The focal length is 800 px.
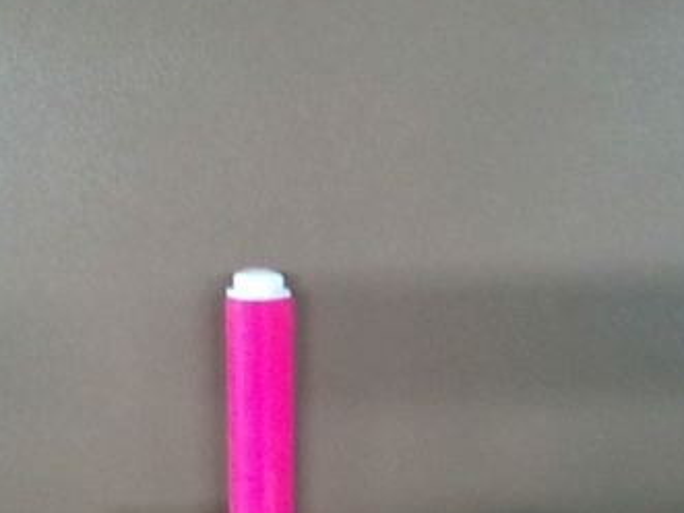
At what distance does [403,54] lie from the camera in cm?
19.3

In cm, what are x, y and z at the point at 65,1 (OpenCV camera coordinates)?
(-6.5, -6.0, 18.6)

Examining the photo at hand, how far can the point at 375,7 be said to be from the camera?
0.192 m

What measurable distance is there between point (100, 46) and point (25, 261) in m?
0.055

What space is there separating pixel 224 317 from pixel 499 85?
0.279 feet

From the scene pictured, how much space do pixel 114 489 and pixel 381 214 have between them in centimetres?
9.5

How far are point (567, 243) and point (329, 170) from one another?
0.060 meters

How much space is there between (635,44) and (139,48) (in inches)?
4.56

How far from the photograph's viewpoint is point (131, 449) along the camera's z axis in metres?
0.194

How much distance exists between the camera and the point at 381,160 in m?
0.194

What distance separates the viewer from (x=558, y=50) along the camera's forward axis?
0.196 meters

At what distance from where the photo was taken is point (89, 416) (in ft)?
0.631

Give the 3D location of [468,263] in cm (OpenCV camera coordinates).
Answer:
(3.0, 0.2, 19.7)

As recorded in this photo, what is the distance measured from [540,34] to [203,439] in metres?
0.126

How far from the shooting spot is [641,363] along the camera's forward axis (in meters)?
0.202

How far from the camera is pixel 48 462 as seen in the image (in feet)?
0.631

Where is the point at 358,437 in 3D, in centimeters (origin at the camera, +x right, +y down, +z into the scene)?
(0.4, 4.5, 19.8)

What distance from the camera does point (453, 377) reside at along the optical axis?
0.199 meters
